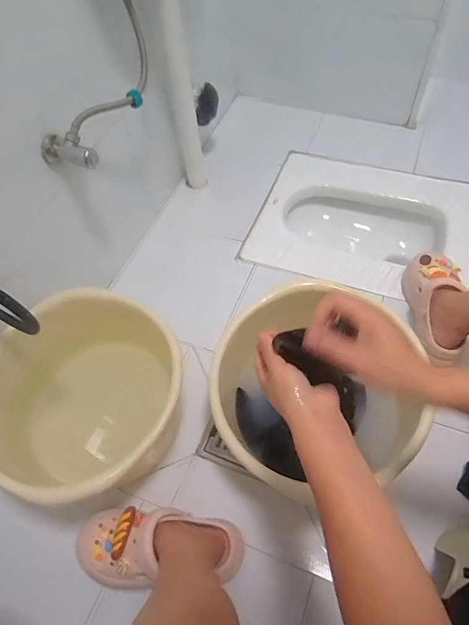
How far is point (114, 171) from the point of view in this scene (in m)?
0.91

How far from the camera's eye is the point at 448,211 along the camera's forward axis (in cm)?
105.1

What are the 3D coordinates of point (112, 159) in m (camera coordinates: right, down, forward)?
(-0.268, -0.337, 0.894)

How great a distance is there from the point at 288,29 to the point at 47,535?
1.48 meters

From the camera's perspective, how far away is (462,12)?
114.7 cm

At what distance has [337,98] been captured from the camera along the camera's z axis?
1434 millimetres

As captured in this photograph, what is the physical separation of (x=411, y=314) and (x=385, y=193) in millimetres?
405

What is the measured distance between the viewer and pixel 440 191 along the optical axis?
1.06 metres

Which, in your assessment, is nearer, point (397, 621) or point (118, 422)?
point (397, 621)

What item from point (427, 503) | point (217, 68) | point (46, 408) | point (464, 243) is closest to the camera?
point (427, 503)

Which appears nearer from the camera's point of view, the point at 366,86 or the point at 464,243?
the point at 464,243

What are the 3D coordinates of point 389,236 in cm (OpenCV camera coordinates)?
(44.2, -21.7, 112.5)

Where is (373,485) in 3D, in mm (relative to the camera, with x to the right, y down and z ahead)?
(119, 148, 340)

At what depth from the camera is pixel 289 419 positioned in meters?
0.39

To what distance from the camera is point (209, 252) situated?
1020mm

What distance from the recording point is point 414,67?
129.5cm

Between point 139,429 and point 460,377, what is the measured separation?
0.61 meters

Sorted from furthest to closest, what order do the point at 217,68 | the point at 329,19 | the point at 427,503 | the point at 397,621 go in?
1. the point at 217,68
2. the point at 329,19
3. the point at 427,503
4. the point at 397,621

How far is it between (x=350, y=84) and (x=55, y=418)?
1.39 m

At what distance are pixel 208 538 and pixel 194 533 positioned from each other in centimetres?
2.6

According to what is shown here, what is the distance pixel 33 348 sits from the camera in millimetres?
736

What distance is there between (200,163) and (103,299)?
590 millimetres

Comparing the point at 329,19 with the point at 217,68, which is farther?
the point at 217,68
